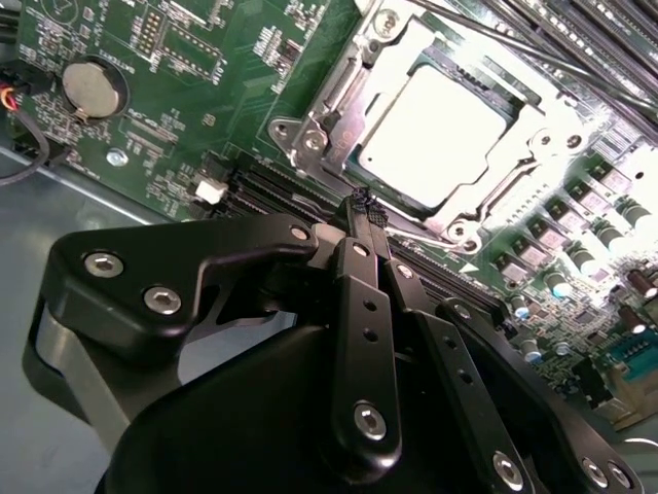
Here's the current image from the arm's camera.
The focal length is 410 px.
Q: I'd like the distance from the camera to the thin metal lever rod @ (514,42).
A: 0.132 m
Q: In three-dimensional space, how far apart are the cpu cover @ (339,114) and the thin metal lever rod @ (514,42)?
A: 0.062 m
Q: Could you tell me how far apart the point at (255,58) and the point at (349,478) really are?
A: 0.132 m
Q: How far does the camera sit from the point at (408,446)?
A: 0.071 m
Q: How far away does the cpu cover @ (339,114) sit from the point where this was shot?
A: 0.144 m
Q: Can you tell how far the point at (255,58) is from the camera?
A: 0.142 m
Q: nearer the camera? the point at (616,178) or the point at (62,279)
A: the point at (62,279)
